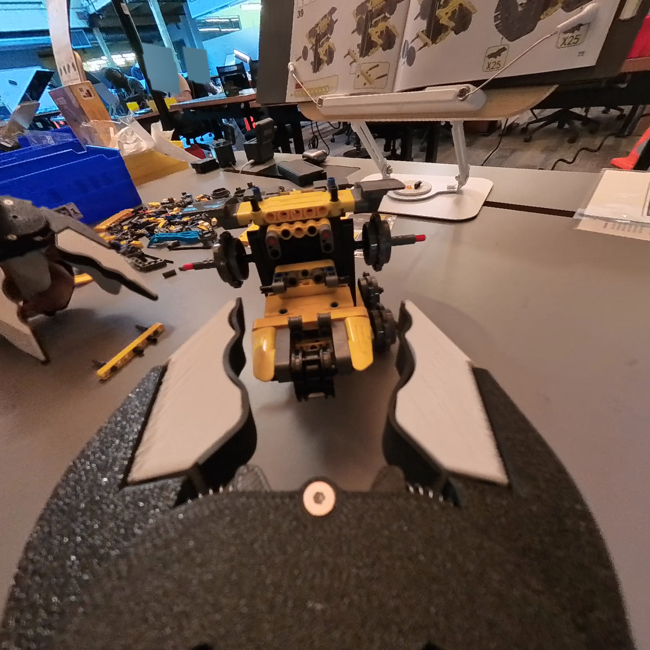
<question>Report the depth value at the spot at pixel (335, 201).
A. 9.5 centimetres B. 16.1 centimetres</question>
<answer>B</answer>
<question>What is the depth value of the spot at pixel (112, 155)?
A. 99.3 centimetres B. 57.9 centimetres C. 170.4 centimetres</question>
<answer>B</answer>
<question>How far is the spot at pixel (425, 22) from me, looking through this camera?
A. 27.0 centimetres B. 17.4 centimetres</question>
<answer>A</answer>
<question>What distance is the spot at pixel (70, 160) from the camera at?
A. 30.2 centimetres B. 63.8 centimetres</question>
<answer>B</answer>
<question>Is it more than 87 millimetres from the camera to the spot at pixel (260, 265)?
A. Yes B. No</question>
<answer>A</answer>
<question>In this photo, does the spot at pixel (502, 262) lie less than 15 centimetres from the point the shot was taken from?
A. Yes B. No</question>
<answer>B</answer>
